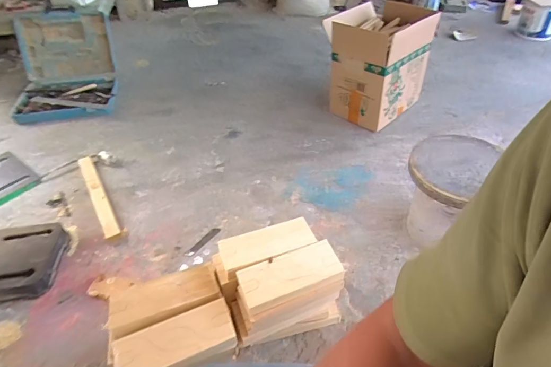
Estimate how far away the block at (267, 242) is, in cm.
68.3
